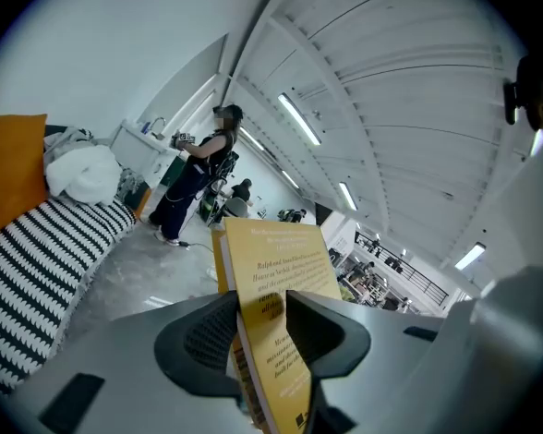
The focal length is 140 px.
1. If I'm looking through this camera, how far away is the book located at [276, 272]?
(A) 0.04 m
(B) 0.17 m
(C) 0.11 m
(D) 0.07 m
(C) 0.11 m
2. What's the additional depth of the point at [173, 112] compared with the point at [205, 260]?
(A) 0.31 m
(B) 0.20 m
(C) 0.48 m
(A) 0.31 m
3. depth of the point at [173, 269]
(A) 0.46 m
(B) 1.00 m
(C) 2.15 m
(B) 1.00 m
4. How far away does the point at [238, 199] sit from the point where this was shot?
(A) 2.20 m
(B) 1.08 m
(C) 0.76 m
(D) 1.54 m
(A) 2.20 m
5. Out of the point at [173, 125] and the point at [267, 101], which one is the farther away?
(A) the point at [267, 101]
(B) the point at [173, 125]
(A) the point at [267, 101]
6. What distance separates the point at [316, 266] from the camera?
(A) 0.35 m
(B) 0.14 m
(C) 0.22 m
(D) 0.56 m
(B) 0.14 m
